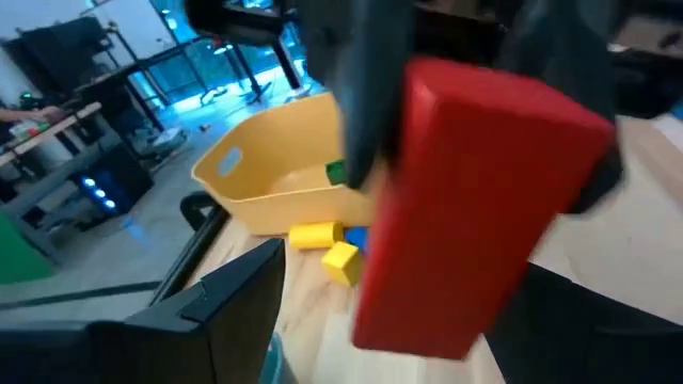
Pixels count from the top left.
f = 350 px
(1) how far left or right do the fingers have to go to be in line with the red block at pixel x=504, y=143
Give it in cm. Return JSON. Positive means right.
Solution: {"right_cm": 1.5}
